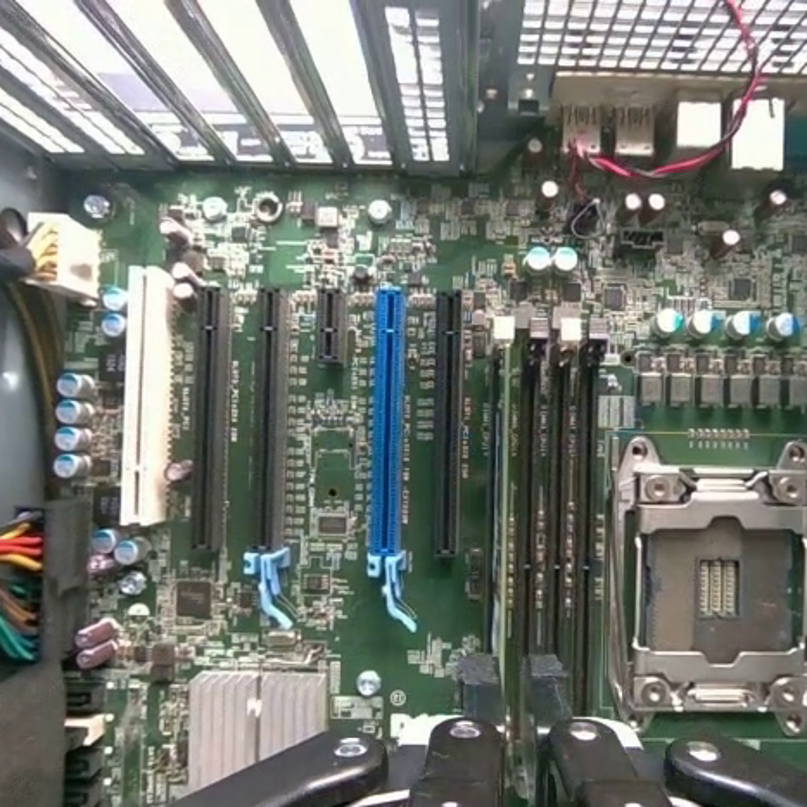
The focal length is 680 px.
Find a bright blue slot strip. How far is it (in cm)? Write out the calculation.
Position in the image: (387, 384)
Edge pixels: (381, 289), (392, 616)
Size in pixels = √((392 − 381)² + (616 − 289)²) = 327 px
Real size ≈ 10.9 cm
Depth = focal length × real size / size in pixels = 680 × 10.9 / 327 = 22.7 cm
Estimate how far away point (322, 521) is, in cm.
23.8
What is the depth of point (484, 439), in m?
0.240
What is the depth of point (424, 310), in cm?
24.1
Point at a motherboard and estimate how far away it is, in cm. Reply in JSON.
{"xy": [396, 431], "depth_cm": 23.2}
